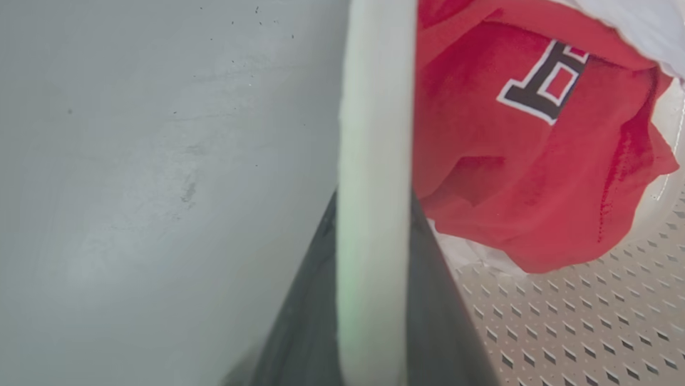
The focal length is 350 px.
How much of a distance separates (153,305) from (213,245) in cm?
9.3

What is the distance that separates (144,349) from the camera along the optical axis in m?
0.403

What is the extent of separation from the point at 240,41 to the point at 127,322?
1.010 ft

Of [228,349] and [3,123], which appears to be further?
[228,349]

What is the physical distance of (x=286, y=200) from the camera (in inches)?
13.91

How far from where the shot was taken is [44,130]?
320mm

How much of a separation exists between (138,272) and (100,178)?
0.099m

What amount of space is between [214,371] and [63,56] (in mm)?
346

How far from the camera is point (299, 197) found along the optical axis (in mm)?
353

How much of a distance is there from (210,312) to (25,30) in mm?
304

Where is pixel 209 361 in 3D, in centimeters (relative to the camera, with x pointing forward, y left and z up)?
(41.5, 14.4, -18.4)

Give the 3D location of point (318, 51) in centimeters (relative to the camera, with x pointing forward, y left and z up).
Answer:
(30.3, 2.1, 12.6)

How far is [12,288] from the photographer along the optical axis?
371 millimetres

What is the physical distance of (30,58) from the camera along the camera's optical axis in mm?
300

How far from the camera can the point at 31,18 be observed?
0.948 ft

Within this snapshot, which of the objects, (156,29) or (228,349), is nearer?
(156,29)

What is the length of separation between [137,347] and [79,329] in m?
0.059

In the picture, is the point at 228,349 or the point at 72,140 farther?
the point at 228,349

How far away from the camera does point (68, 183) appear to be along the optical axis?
0.337 metres

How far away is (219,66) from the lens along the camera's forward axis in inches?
12.04

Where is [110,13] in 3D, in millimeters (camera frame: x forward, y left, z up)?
(290, 191, 148)
